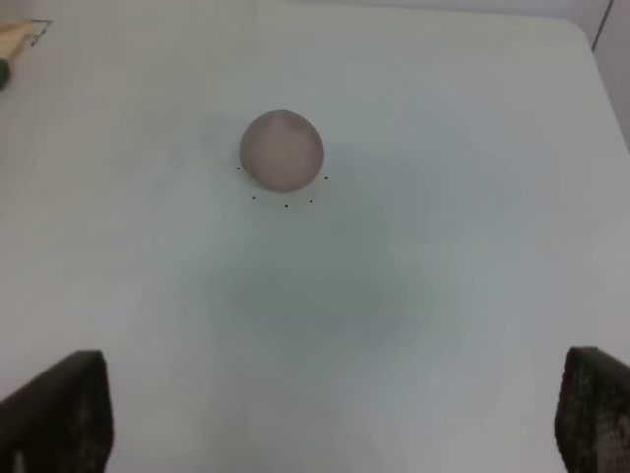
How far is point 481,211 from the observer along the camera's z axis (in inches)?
18.81

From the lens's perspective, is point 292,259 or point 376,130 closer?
point 292,259

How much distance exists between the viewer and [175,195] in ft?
1.624

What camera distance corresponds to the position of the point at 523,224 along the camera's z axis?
1.538 ft

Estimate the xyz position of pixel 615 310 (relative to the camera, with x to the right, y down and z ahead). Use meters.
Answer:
(0.211, 0.049, 0.417)

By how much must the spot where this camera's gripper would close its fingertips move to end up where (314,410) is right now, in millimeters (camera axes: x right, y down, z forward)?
(-4, 76, 255)

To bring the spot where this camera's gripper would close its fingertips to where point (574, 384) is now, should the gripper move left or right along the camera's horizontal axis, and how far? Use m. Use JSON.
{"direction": "right", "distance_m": 0.045}

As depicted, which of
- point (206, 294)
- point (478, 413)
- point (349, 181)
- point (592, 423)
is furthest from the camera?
point (349, 181)

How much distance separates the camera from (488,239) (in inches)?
18.10

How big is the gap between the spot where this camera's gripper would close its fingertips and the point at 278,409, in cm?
26.8

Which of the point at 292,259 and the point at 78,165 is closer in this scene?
the point at 292,259

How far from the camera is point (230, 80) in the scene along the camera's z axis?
595 mm

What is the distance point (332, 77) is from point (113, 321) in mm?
324

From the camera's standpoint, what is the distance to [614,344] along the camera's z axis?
15.79 inches

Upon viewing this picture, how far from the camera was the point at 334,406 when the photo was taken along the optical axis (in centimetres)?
37.7

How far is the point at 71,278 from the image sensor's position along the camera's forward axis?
0.442 m

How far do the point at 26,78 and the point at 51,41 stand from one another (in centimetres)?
6.4

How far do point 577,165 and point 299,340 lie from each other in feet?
0.941

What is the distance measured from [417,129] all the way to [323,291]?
19.7 cm

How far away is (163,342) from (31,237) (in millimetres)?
149

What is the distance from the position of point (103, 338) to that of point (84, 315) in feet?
0.084

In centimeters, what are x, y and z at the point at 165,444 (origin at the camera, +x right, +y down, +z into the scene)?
(-8.9, 12.4, 36.3)

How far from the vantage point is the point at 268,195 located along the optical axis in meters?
0.494

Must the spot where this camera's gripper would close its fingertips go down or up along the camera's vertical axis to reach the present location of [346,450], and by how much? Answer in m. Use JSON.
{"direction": "down", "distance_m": 0.096}

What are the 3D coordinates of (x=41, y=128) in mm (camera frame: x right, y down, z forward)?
(-249, -103, 550)

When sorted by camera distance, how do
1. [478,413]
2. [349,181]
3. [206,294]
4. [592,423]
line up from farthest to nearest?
1. [349,181]
2. [206,294]
3. [478,413]
4. [592,423]
